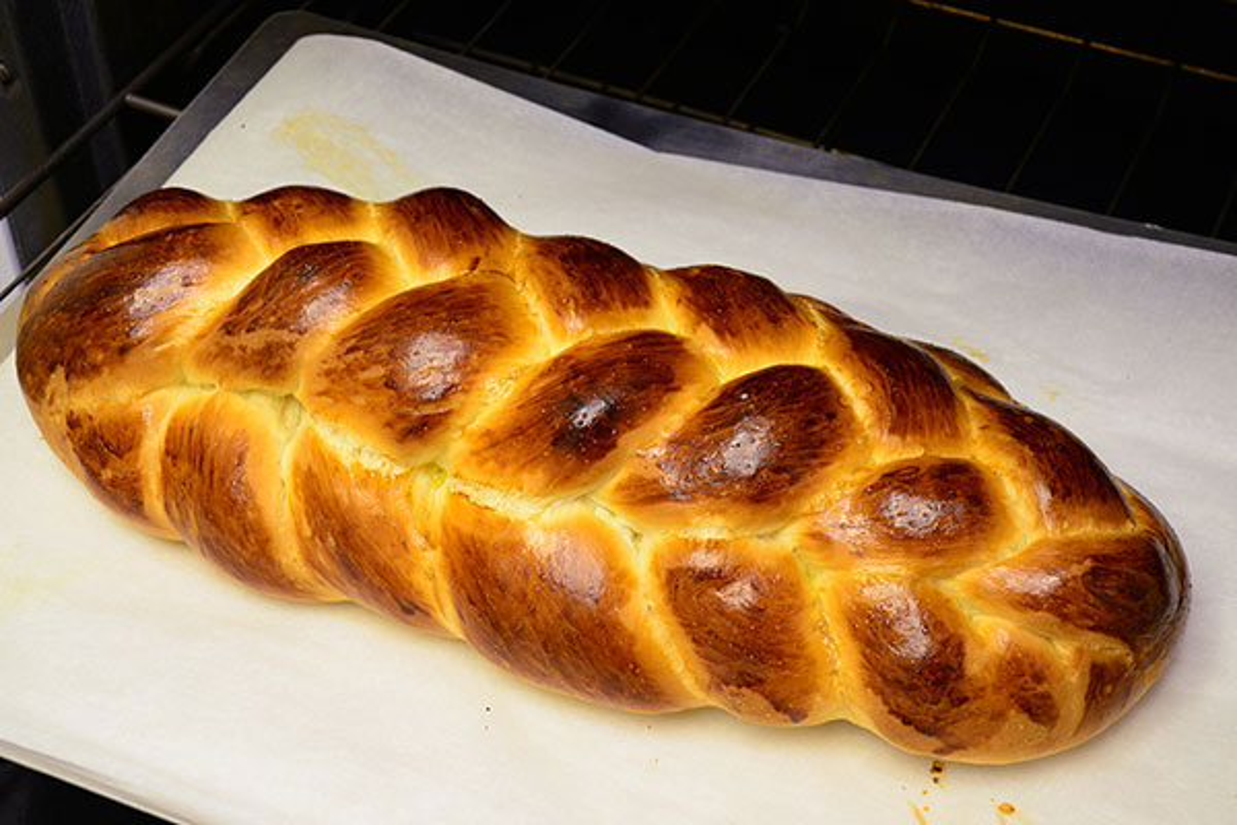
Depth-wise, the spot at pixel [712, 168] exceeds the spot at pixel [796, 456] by 239 mm.
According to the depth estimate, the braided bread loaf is 698 mm from the camera.
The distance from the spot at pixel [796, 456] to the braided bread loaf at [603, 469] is 58 mm.
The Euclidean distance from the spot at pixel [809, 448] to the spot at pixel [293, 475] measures 165 mm.
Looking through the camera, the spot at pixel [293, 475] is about 738 mm away.
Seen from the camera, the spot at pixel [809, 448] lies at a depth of 693 mm.
